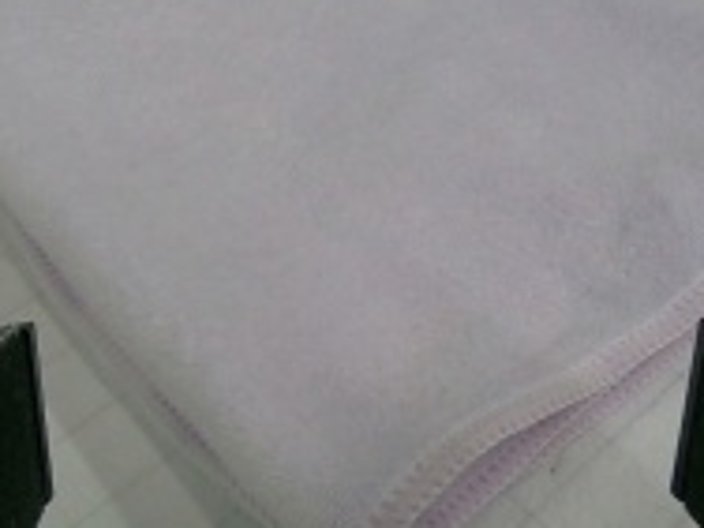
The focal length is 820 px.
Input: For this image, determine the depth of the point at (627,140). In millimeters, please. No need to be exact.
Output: 224
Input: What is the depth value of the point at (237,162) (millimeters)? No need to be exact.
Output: 221
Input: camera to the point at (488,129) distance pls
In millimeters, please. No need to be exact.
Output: 228
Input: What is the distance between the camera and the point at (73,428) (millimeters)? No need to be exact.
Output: 169
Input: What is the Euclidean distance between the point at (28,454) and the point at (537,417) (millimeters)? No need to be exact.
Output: 95
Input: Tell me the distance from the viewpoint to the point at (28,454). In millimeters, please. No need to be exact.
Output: 95
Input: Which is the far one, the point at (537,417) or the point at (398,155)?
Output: point at (398,155)
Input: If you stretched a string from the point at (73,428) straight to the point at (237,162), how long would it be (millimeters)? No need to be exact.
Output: 87
